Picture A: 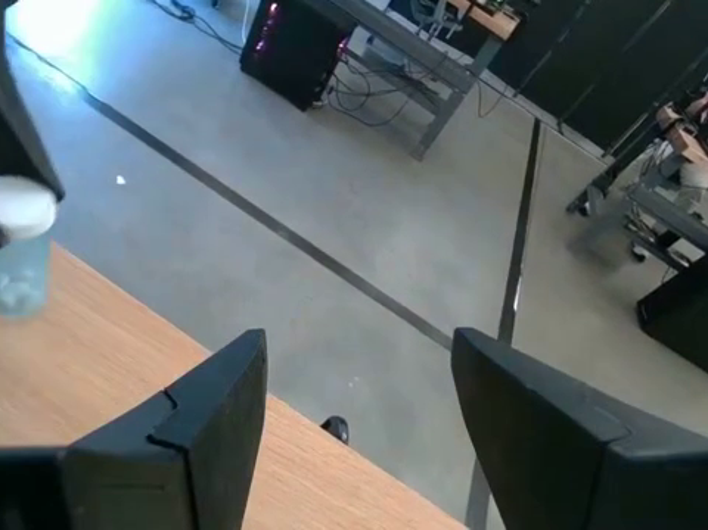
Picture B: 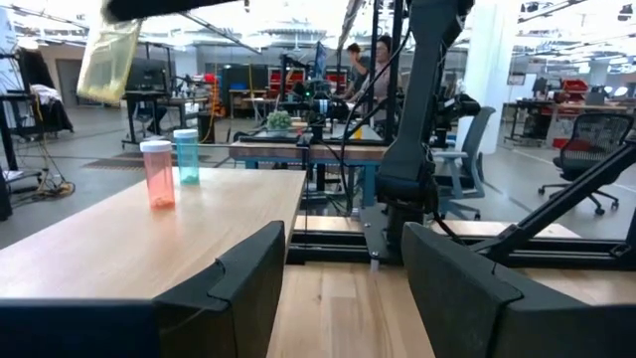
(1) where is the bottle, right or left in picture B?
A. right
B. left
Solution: B.
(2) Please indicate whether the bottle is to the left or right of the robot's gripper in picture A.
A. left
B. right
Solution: A.
